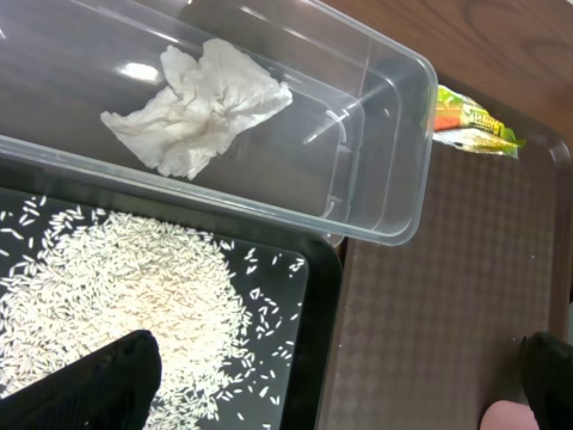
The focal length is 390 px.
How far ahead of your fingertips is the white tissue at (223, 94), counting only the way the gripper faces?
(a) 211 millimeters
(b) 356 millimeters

a

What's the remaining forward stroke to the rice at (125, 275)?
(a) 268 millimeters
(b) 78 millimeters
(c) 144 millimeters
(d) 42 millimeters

c

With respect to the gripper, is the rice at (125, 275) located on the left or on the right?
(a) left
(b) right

a

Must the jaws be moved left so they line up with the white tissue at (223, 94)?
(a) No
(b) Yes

b

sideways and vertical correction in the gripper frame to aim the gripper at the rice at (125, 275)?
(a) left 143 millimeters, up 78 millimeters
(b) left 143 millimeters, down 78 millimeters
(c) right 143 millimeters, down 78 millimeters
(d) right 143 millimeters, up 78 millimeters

b

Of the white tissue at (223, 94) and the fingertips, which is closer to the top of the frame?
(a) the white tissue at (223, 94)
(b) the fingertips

a

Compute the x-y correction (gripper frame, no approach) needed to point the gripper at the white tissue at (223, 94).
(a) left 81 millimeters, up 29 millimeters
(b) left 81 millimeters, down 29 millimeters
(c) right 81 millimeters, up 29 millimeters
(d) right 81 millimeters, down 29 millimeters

a

